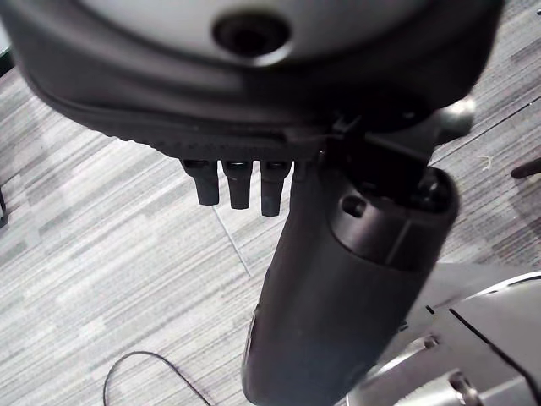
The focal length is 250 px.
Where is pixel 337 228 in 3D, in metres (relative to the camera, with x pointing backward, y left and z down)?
(-0.062, -0.016, 0.004)

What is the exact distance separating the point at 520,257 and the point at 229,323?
2.156 feet

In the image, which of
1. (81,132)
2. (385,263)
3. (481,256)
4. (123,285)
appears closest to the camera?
(385,263)

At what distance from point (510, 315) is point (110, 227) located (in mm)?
856

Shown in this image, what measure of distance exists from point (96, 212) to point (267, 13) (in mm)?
890

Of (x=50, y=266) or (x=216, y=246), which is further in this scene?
(x=50, y=266)

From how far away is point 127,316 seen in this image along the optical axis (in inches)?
27.02

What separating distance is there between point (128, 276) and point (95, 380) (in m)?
0.280

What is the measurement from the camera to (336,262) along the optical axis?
2.54 inches

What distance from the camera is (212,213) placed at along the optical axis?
69.2 centimetres

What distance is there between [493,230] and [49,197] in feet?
3.959

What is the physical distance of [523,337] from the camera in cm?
7.8

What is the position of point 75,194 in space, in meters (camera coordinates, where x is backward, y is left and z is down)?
(-0.787, 0.601, -0.057)

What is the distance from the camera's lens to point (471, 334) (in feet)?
0.300

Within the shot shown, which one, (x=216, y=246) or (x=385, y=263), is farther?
(x=216, y=246)

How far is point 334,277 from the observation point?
0.217ft

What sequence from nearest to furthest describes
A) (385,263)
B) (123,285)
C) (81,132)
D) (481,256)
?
(385,263) < (481,256) < (123,285) < (81,132)

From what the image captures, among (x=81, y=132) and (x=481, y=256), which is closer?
(x=481, y=256)

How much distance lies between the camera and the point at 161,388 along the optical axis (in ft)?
2.085

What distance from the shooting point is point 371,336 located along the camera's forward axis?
2.88 inches

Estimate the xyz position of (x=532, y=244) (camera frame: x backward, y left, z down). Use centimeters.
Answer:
(-52.6, -54.9, 6.6)

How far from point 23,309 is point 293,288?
103.9cm

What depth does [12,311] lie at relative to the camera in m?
0.760
